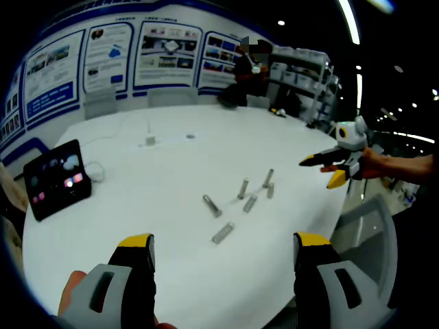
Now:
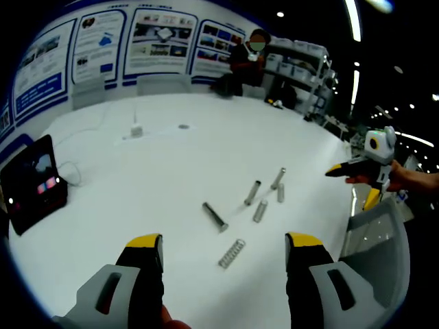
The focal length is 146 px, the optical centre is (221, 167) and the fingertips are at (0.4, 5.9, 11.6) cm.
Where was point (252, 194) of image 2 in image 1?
[242, 190]
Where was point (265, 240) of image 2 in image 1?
[253, 227]
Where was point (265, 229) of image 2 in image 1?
[254, 218]
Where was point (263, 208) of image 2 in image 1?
[252, 202]
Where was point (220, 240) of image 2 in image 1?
[214, 223]
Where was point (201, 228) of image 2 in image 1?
[200, 213]
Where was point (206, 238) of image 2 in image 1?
[203, 222]
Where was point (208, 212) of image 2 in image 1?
[207, 201]
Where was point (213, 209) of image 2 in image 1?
[211, 199]
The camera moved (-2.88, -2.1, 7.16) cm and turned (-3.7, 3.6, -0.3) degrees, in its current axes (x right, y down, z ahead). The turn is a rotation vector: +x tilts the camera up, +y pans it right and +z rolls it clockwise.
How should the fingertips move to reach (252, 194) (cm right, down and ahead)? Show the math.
Match in image 1: (242, 190)
Lens distortion: small
Corrected for the turn = (242, 190) rotated by (3.7, -3.6, 0.3) degrees = (232, 180)
Disparity in x = 232 - 252 = -20 px
Pixels from centre = 232 - 221 = 11 px
Depth = (focal length · move right - pixels from centre · move ahead) / disparity = (146 · (-2.88) - 11 · 7.16) / (-20) = (-420.48 - 78.76) / (-20) = -499.24 / (-20) = 25.0 cm
Right of the camera = (x - centre x) · depth / focal length = (252 - 221) · 25.0 / 146 = 5.3 cm
Down from the camera = (y - centre y) · depth / focal length = (194 - 167) · 25.0 / 146 = 4.6 cm
Offset = (right, down, depth) - fingertips = (5.3, 4.6, 25.0) - (0.4, 5.9, 11.6) = (4.9, -1.3, 13.4) cm
Would the fingertips close on that exact spot? no
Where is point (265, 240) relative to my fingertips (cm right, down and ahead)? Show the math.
Match in image 1: (253, 227)
Lens distortion: too large to triangulate
Estimated depth ≈ 21.8 cm
Right of the camera ≈ 7.4 cm
Down from the camera ≈ 12.4 cm
Offset = (right, down, depth) - fingertips = (7.4, 12.4, 21.8) - (0.4, 5.9, 11.6) = (7.0, 6.5, 10.2) cm
Would the fingertips close on that exact spot? no
